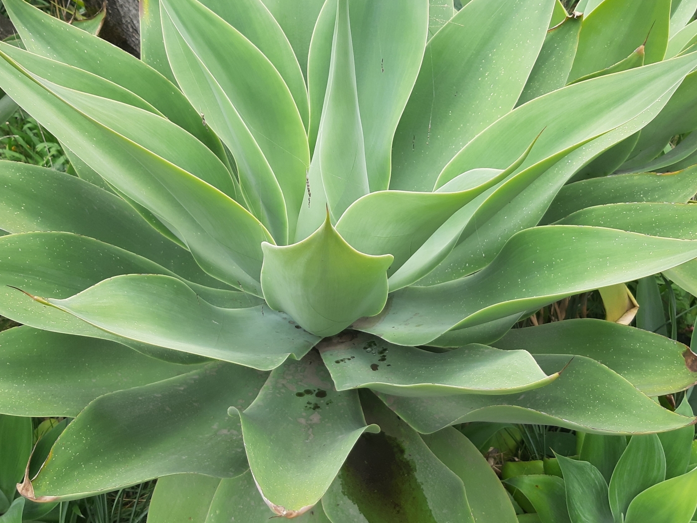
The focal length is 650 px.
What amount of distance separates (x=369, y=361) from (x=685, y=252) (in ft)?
1.23

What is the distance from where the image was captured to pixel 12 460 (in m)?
1.02

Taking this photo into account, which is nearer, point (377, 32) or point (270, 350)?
point (270, 350)

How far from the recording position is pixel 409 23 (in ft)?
3.02

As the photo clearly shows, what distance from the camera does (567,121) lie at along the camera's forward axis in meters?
0.77

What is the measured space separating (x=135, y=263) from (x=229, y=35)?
0.32 metres

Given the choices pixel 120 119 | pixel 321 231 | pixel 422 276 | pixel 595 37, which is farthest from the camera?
pixel 595 37

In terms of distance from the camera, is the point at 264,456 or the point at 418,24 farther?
the point at 418,24

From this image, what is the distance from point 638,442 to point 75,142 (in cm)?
85

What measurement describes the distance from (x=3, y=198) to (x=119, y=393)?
11.5 inches

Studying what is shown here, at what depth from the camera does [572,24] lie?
95 centimetres

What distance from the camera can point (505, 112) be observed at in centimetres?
91

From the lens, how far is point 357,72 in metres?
0.96

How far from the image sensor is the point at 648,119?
844 mm

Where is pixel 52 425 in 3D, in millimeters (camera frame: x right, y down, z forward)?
(-509, 283, 1120)

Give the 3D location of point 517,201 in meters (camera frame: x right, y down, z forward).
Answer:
(0.22, -0.08, 0.85)

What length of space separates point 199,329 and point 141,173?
20 centimetres

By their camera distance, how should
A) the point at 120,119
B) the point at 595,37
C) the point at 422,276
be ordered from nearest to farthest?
the point at 120,119, the point at 422,276, the point at 595,37

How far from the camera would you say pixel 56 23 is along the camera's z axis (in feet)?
3.00

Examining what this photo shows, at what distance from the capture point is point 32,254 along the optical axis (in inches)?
30.1

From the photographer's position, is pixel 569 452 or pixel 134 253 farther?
pixel 569 452

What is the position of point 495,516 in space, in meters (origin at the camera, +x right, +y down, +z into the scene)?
(0.19, 0.32, 0.83)

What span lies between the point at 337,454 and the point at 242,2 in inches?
26.2
